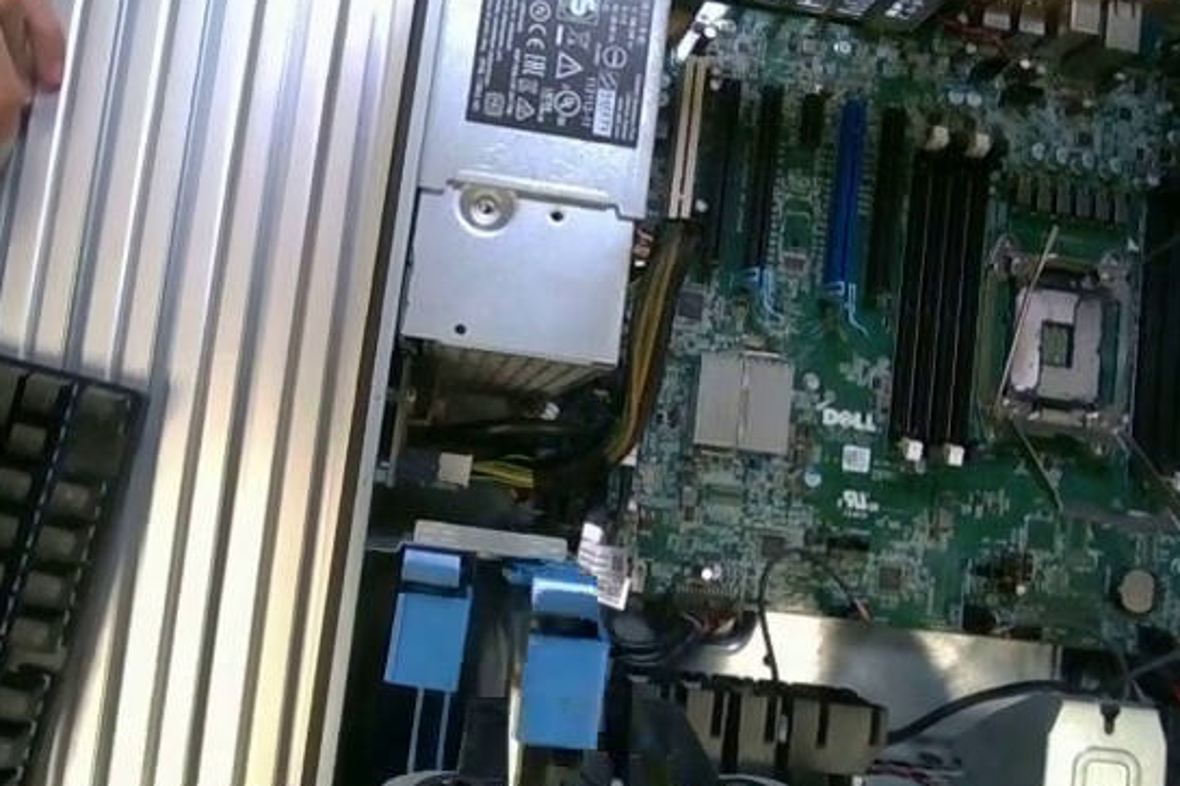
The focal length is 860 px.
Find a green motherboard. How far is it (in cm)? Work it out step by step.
Pixel: (1014, 527)
Opposite edges: (906, 626), (979, 42)
Size in the image = sqrt((979 - 906)**2 + (626 - 42)**2) = 589 px
Actual size ~ 28.4 cm
Distance = focal length * actual size / size in the image = 860 * 28.4 / 589 = 41.5 cm
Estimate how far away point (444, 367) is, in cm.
29.0
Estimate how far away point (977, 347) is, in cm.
40.0
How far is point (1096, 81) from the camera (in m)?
0.417
